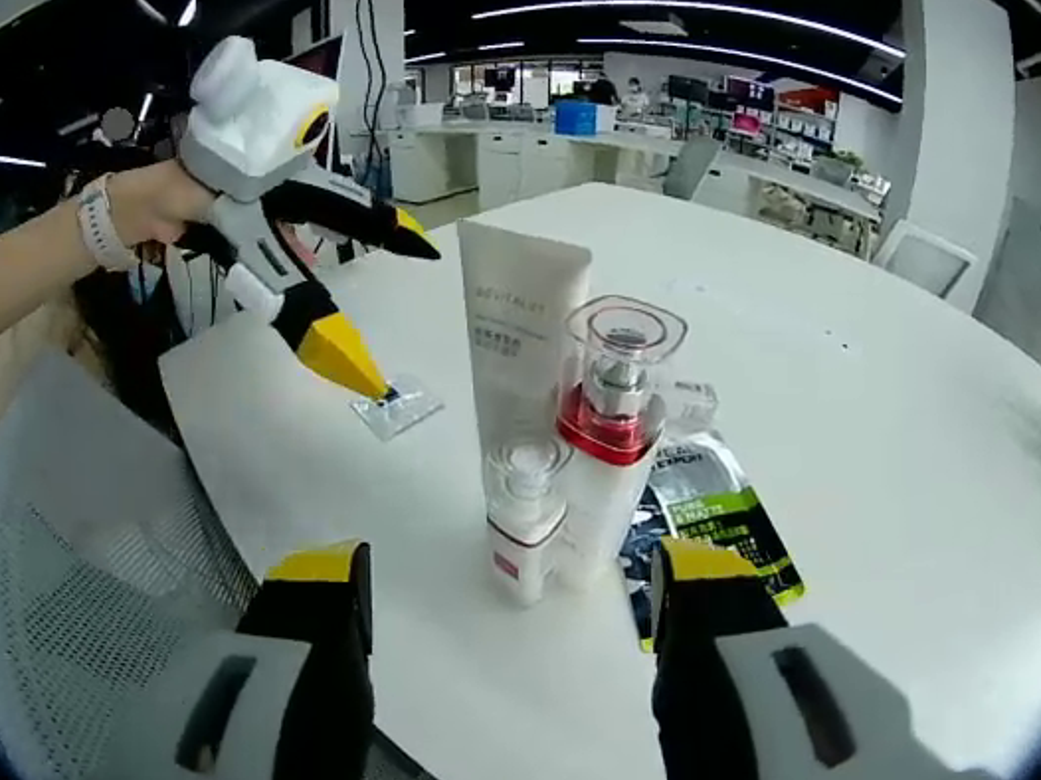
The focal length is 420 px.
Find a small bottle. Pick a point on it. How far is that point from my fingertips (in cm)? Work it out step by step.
Where the fingertips would meet: at (548, 530), depth ≈ 12.8 cm
Small bottle: at (521, 470), depth ≈ 14.5 cm
Ahead = object depth - fingertip depth = 14.5 - 12.8 = 1.7 cm
Right of the fingertips ≈ -0.9 cm
Down from the fingertips ≈ -1.6 cm
Total distance = √(ahead² + right² + down²) = √(1.7² + (-0.9)² + (-1.6)²) = 2.5 cm
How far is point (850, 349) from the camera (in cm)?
42.0
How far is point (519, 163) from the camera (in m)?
2.694
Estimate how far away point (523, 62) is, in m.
4.664
